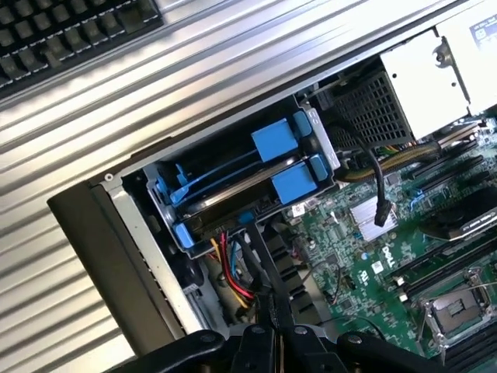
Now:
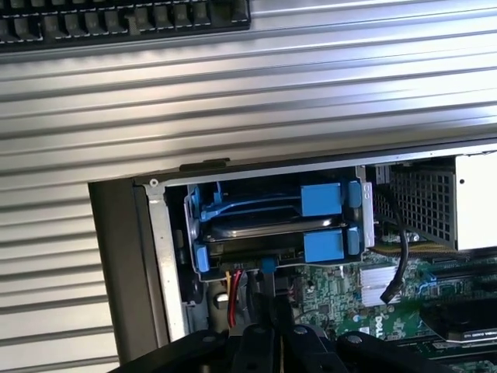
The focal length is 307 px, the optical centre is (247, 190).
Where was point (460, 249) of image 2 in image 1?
[420, 142]
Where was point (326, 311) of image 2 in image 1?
[335, 261]
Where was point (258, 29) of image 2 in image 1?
[172, 22]
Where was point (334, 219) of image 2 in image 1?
[296, 156]
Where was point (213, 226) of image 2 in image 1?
[187, 206]
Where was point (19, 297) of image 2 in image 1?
[36, 360]
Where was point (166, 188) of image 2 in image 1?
[123, 178]
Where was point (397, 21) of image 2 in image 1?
out of view
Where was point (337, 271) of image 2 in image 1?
[330, 219]
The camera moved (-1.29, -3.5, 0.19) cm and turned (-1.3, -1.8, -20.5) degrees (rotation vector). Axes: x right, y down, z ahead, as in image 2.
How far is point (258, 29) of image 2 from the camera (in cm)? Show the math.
In image 1: (172, 22)
Lens distortion: small
With the camera's turn undone = (172, 22) rotated by (1.3, 1.8, 20.5) degrees = (246, -1)
Shift in y = -1 − 29 = -30 px
Pixels from centre = -1 − 190 = -191 px
Depth = (focal length × move down − pixels from centre × move ahead) ÷ shift = (307 × (-3.5) − (-191) × 0.19) ÷ (-30) = (-1074.5 − (-36.29)) ÷ (-30) = -1038.21 ÷ (-30) = 34.6 cm
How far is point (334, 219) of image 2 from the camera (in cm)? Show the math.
In image 1: (296, 156)
Lens distortion: small
With the camera's turn undone = (296, 156) rotated by (1.3, 1.8, 20.5) degrees = (316, 170)
Shift in y = 170 − 219 = -49 px
Pixels from centre = 170 − 190 = -20 px
Depth = (focal length × move down − pixels from centre × move ahead) ÷ shift = (307 × (-3.5) − (-20) × 0.19) ÷ (-49) = (-1074.5 − (-3.8)) ÷ (-49) = -1070.7 ÷ (-49) = 21.9 cm
